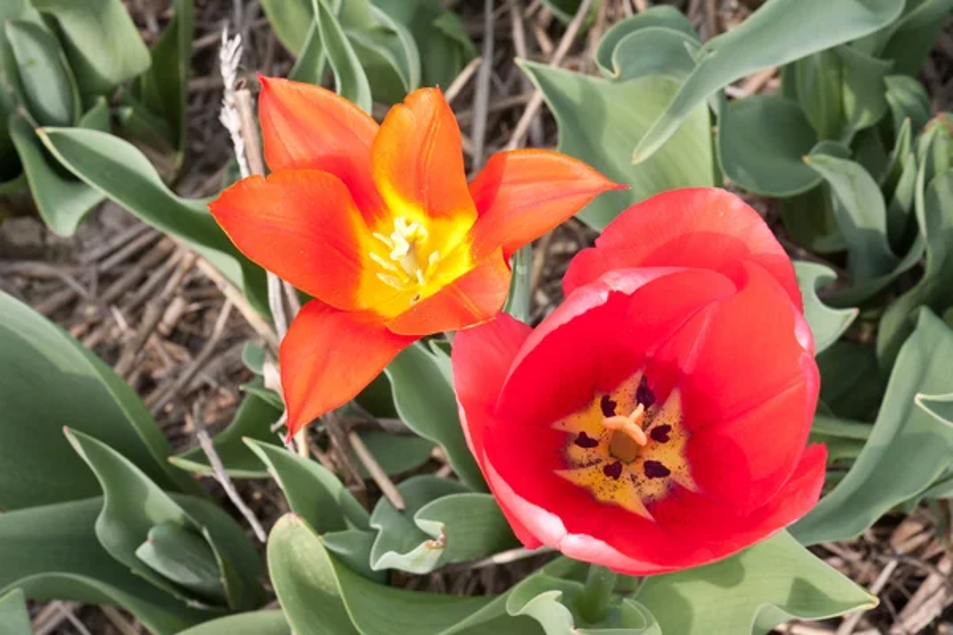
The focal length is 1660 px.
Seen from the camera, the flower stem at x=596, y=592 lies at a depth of 36.8 centimetres.
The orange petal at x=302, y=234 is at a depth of 36.7 centimetres.
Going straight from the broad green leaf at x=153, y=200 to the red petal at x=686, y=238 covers 14.6 centimetres.
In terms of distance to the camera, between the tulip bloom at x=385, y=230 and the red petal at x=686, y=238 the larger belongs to the tulip bloom.
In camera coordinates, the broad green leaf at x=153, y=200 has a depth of 40.9 centimetres.
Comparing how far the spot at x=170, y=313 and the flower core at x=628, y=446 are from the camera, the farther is the spot at x=170, y=313.
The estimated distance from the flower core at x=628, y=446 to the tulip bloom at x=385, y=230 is 7.9 centimetres.
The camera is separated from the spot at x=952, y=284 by 42.1 centimetres.
